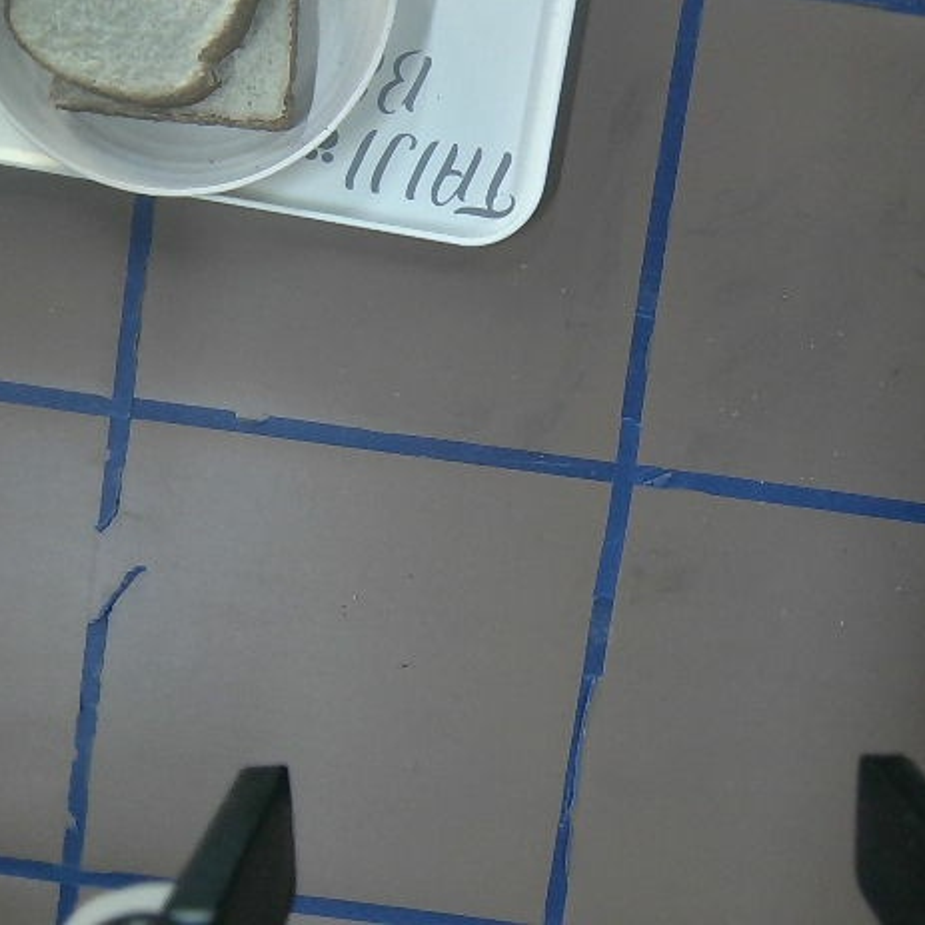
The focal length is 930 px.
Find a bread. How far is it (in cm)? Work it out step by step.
Pixel: (132, 34)
Endpoints: (14, 35), (244, 35)
Size in the image = 244 − 14 = 230 px
Physical size ≈ 9.6 cm
Distance from the camera = focal length × physical size ÷ size in the image = 930 × 9.6 ÷ 230 = 38.8 cm
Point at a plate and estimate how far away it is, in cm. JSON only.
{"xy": [346, 0], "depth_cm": 42.3}
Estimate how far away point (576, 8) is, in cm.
43.2
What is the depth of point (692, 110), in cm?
43.6
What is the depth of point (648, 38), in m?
0.433
